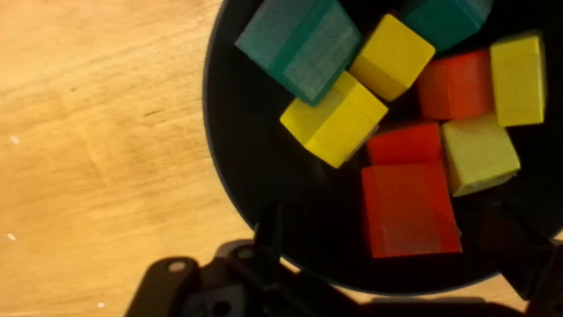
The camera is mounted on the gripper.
If the camera rolled a half turn around its lens axis, which side of the image would the yellow-green block seen at column 480, row 151 be on, right or left? left
If an outpainting tool extended the scene outward past the green block seen at column 299, row 38, away from the red block seen at column 455, row 80, which border would grow, right or left? left
Suppose you stand behind the camera facing the same way. Which shoulder, left or right, is the red block seen at column 455, row 80 farther from? left
If the green block seen at column 299, row 38 and the bright yellow block seen at column 394, row 56 swapped places, would the green block seen at column 299, row 38 end up farther left in the picture? no
Moving sideways at a steady speed, the bright yellow block seen at column 394, row 56 would exit the picture quickest by heading which way, right or left? right
